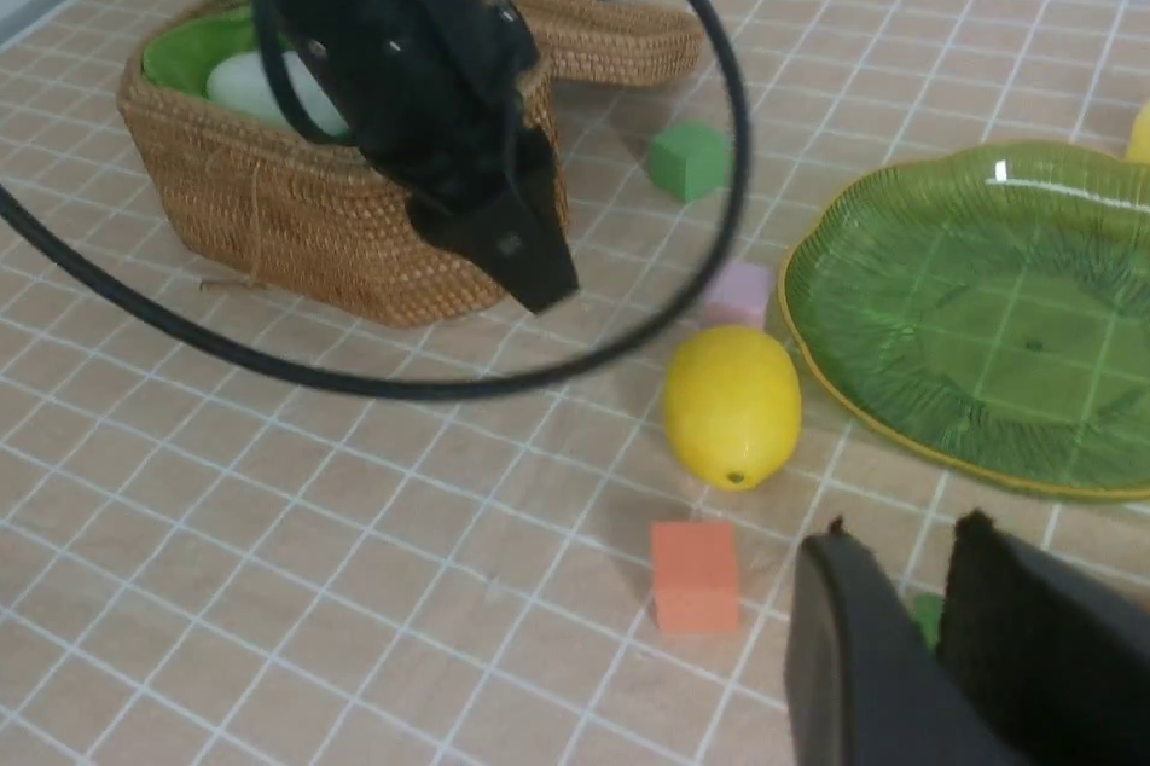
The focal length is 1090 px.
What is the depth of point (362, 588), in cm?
53.3
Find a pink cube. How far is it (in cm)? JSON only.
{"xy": [739, 290], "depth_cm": 58.3}
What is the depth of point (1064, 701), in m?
0.084
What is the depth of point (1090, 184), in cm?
59.7
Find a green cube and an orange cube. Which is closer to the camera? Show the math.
Green cube: at (686, 157), depth ≈ 67.5 cm
Orange cube: at (691, 544), depth ≈ 47.4 cm
Depths: 47.4 < 67.5
Answer: orange cube
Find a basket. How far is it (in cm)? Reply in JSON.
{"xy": [284, 208], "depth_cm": 62.3}
